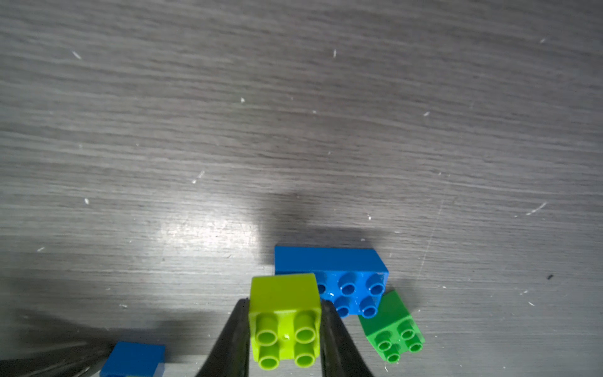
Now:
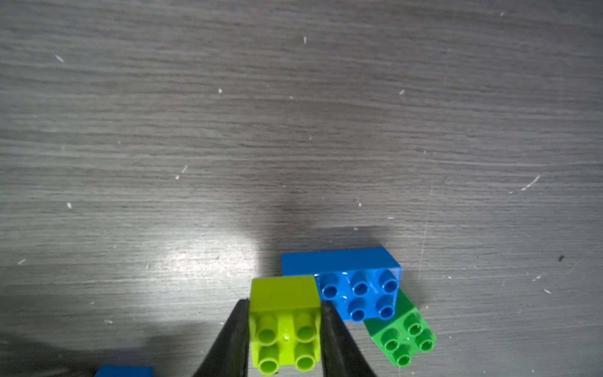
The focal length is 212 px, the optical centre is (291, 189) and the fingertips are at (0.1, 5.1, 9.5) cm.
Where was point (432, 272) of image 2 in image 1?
[429, 282]
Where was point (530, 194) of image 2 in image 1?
[534, 219]
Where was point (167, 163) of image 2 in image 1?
[185, 168]
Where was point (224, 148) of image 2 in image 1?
[242, 157]
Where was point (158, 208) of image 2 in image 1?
[173, 209]
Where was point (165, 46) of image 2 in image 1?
[188, 50]
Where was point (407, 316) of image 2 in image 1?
[401, 322]
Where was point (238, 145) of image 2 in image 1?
[256, 155]
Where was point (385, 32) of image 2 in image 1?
[419, 52]
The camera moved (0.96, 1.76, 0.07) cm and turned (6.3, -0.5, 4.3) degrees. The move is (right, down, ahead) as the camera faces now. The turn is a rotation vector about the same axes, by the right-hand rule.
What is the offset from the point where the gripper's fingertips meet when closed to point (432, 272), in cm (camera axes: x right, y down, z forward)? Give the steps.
In image 1: (429, 282)
Lens distortion: small
With the camera's turn undone = (429, 282) rotated by (-6.3, 0.5, -4.3) degrees = (447, 300)
Shift in y = 300 - 272 = 28 px
Pixels from centre = 300 - 189 = 111 px
Depth = (focal length * move down - pixels from centre * move ahead) / shift = (212 * 1.76 - 111 * 0.07) / 28 = (373.12 - 7.77) / 28 = 365.35 / 28 = 13.0 cm
Right of the camera: about 8.7 cm
Down from the camera: about 4.8 cm
From the fingertips = (right, down, depth) - fingertips = (8.7, 4.8, 13.0) - (0.1, 5.1, 9.5) = (8.6, -0.3, 3.5) cm
Is that point where the fingertips would close? no
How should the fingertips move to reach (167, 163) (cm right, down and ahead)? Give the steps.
In image 1: (185, 168)
Lens distortion: small
With the camera's turn undone = (185, 168) rotated by (-6.3, 0.5, -4.3) degrees = (187, 199)
Shift in y = 199 - 163 = 36 px
Pixels from centre = 199 - 189 = 10 px
Depth = (focal length * move down - pixels from centre * move ahead) / shift = (212 * 1.76 - 10 * 0.07) / 36 = (373.12 - 0.7) / 36 = 372.42 / 36 = 10.3 cm
Right of the camera = (x - centre x) * depth / focal length = (167 - 291) * 10.3 / 212 = -6.0 cm
Down from the camera = (y - centre y) * depth / focal length = (163 - 189) * 10.3 / 212 = -1.3 cm
From the fingertips = (right, down, depth) - fingertips = (-6.0, -1.3, 10.3) - (0.1, 5.1, 9.5) = (-6.1, -6.4, 0.8) cm
Is that point where the fingertips would close? no
